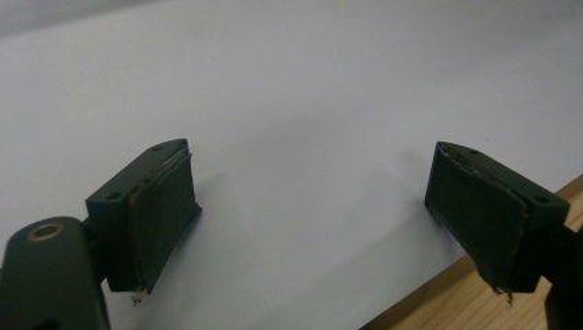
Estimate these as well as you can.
Tell me how much more distant the spot at (319, 39) is than the pale mat at (310, 124). Measure in cm. Just the number.
3.3
Give the 3D distance separating the spot at (450, 54) and the spot at (160, 180). Measure in cm. Just the number.
15.1
If you stretched a string from the pale mat at (310, 124) straight to the spot at (319, 39), how long would it be, in cm? Just the number.
6.0
Tell me the distance from the viewpoint to the spot at (26, 32). Measure in cm. Just the number.
15.5
